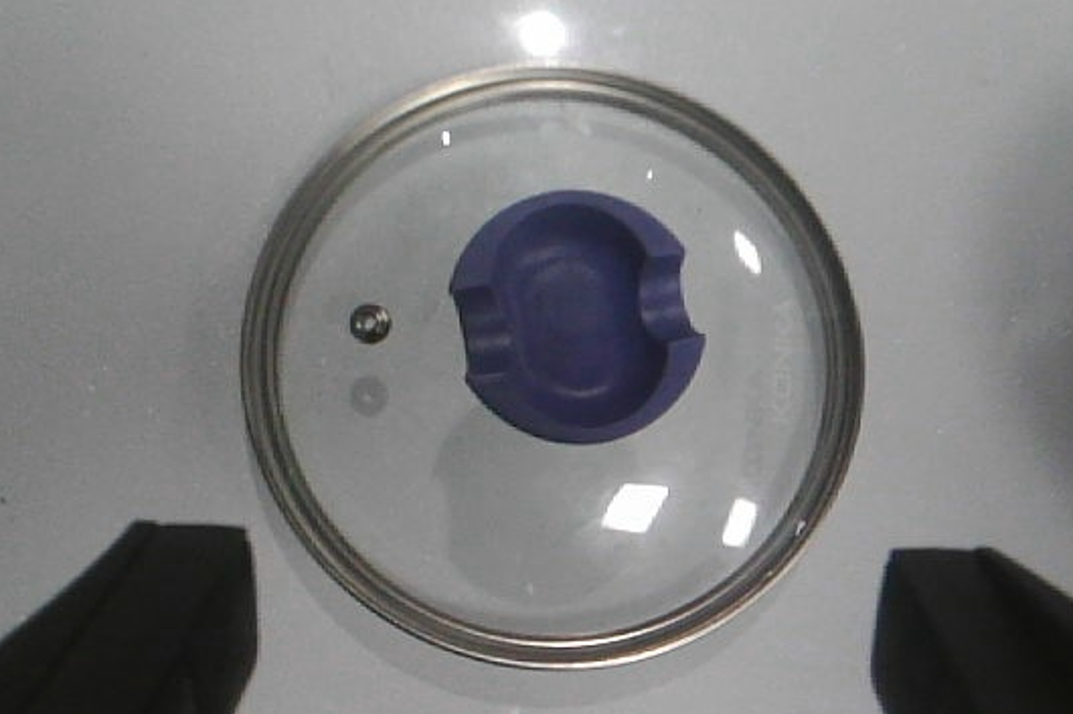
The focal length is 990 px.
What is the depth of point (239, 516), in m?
0.267
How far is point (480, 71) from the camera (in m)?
0.295
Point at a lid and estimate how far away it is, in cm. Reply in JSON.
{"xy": [551, 332], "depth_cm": 23.4}
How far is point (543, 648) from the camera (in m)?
0.266
